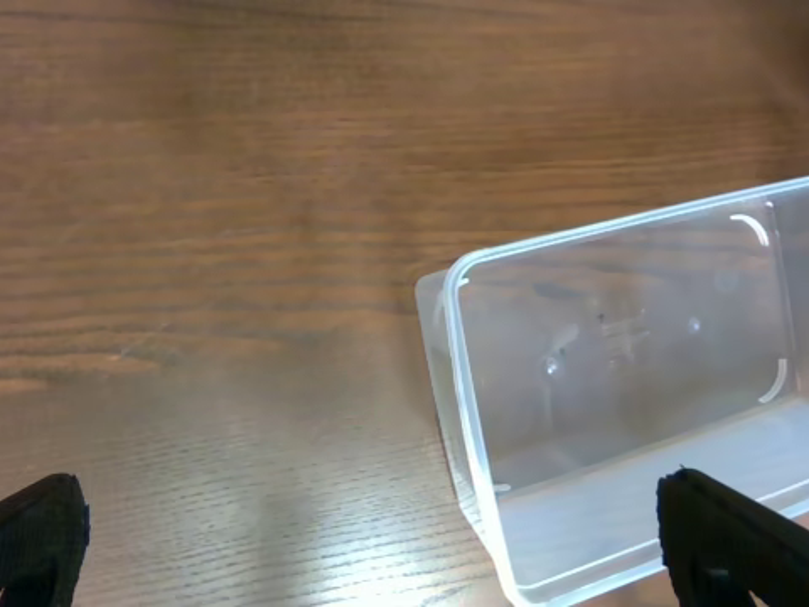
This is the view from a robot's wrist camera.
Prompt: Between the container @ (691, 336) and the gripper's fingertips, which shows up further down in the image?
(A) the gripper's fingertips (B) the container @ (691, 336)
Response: (A) the gripper's fingertips

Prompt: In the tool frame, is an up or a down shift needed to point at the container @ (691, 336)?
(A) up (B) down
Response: (B) down

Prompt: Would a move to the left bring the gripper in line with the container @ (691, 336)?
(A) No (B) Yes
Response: (A) No

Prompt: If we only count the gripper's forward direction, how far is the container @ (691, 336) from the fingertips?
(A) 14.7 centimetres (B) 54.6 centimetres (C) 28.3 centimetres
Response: (C) 28.3 centimetres

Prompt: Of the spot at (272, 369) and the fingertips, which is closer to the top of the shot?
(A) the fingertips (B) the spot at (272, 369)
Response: (B) the spot at (272, 369)

